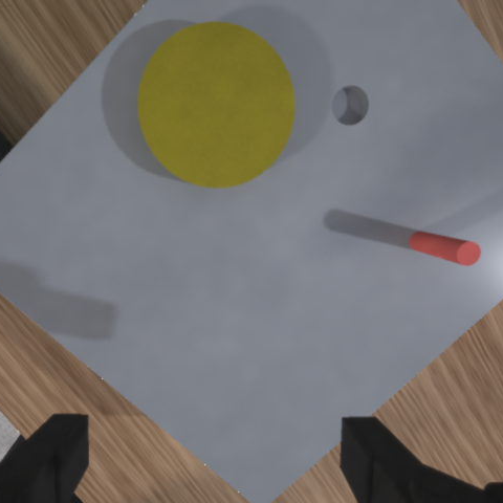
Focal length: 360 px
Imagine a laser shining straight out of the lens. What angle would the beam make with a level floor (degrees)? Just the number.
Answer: 77
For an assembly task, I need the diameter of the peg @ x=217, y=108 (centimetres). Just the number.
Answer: 5.2
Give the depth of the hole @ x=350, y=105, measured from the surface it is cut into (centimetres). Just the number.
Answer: 0.5
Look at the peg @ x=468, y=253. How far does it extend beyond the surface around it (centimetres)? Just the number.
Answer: 2.6
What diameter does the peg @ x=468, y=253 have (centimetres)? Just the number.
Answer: 0.8
